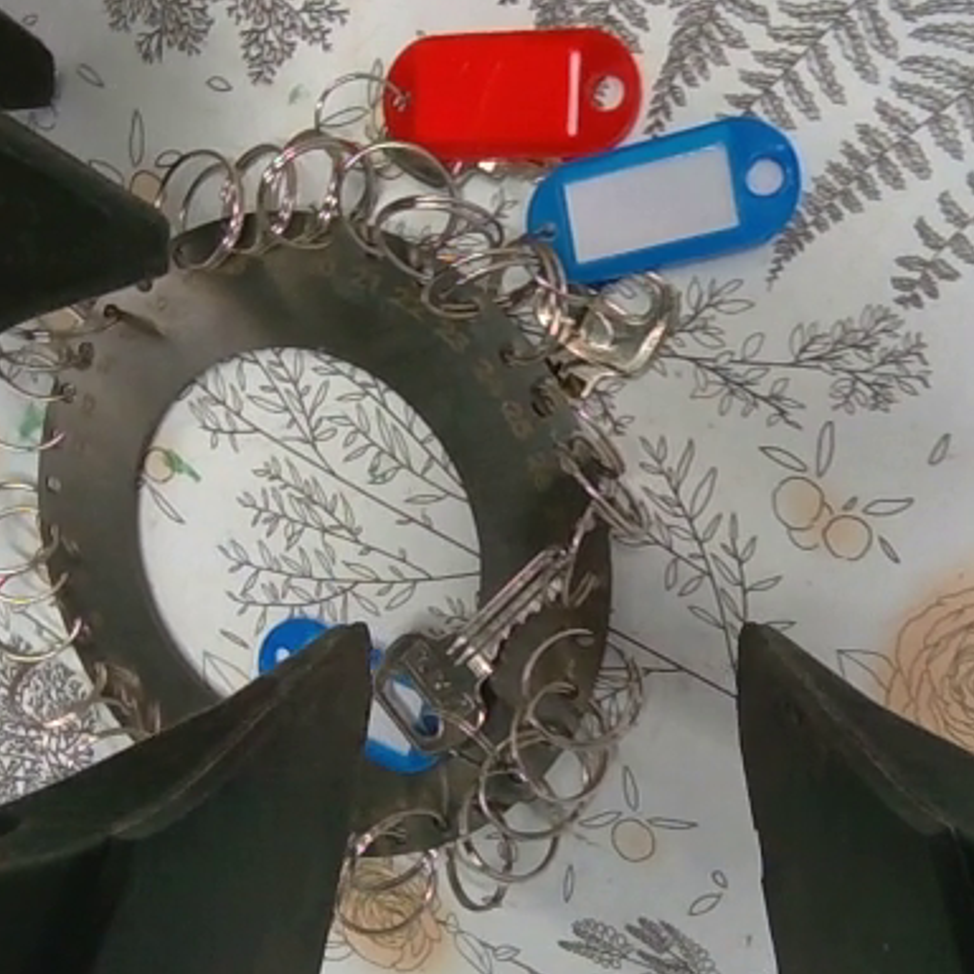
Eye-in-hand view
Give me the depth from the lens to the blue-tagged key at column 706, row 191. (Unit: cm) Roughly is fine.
Around 17 centimeters.
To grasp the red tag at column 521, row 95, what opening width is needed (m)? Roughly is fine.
About 0.02 meters across.
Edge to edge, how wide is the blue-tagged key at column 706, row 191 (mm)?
22 millimeters
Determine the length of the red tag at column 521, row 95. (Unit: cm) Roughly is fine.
Probably 5 centimeters.
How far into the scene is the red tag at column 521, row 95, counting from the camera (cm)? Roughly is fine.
The red tag at column 521, row 95 sits about 18 centimeters away.
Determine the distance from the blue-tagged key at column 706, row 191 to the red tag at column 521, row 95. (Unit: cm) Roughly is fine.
Around 4 centimeters.
